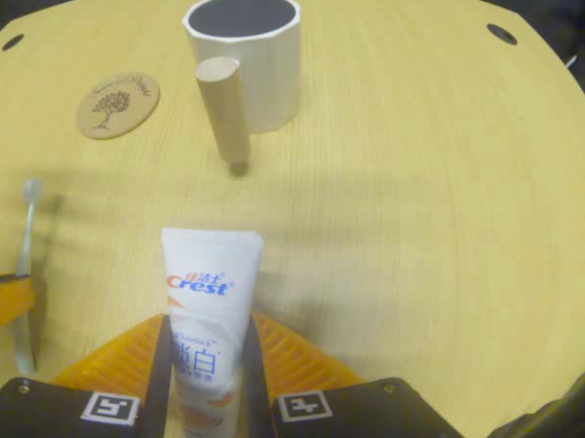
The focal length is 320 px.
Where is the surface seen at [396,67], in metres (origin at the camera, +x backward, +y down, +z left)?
(-0.269, -0.164, -0.116)

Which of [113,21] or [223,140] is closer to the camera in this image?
[223,140]

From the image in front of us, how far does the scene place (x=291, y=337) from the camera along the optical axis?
12.4 cm

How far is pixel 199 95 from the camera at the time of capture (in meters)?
0.259

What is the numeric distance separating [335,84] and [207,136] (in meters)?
0.128

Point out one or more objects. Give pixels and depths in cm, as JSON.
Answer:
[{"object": "table", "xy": [409, 233], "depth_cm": 21.1}, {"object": "toothpaste", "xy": [206, 330], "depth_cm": 11.0}]

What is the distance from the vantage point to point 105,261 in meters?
0.202

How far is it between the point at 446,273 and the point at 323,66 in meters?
0.231

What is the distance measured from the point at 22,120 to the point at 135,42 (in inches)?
7.23

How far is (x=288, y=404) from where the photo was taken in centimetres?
7.2

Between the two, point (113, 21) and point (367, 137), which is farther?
point (113, 21)

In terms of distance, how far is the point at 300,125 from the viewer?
0.242m

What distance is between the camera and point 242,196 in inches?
8.72

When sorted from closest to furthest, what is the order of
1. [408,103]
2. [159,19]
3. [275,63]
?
[275,63] < [408,103] < [159,19]

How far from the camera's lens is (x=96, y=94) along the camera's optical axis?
260 millimetres

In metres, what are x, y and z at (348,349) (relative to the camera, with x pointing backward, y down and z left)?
(-0.183, 0.094, -0.041)

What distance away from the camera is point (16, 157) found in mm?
228

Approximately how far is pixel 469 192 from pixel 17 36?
77.4 cm
